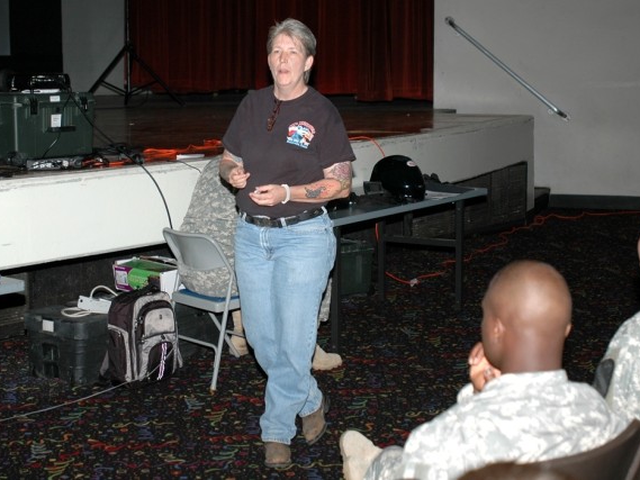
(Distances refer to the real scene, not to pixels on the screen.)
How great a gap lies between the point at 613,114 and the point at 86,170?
5.83 meters

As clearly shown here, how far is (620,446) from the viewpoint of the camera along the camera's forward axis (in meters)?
1.69

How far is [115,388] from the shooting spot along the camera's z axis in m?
4.09

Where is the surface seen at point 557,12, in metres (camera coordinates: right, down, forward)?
(2.15, -2.06, 8.74)

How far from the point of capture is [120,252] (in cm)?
513

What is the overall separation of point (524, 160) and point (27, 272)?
5086 millimetres

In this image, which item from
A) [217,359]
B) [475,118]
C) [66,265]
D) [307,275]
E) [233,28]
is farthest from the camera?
[233,28]

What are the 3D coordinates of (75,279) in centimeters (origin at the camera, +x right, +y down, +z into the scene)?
(-125, 20, 496)

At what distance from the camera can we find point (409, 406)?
12.8 feet

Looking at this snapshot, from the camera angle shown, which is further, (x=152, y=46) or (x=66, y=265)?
(x=152, y=46)

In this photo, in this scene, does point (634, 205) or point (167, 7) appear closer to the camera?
point (634, 205)

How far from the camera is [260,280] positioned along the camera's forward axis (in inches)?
127

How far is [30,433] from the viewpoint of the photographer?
11.8 feet

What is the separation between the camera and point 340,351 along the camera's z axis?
15.0 feet

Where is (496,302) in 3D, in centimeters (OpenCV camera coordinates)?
(33, 12, 180)

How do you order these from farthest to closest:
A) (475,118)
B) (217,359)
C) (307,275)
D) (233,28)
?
1. (233,28)
2. (475,118)
3. (217,359)
4. (307,275)

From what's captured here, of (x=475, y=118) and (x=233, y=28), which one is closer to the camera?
(x=475, y=118)

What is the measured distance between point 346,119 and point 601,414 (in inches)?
276

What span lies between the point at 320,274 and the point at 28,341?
188 cm

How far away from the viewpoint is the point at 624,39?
8588 millimetres

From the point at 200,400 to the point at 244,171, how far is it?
3.84ft

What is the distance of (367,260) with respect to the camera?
5622 mm

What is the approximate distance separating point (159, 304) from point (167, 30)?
9091mm
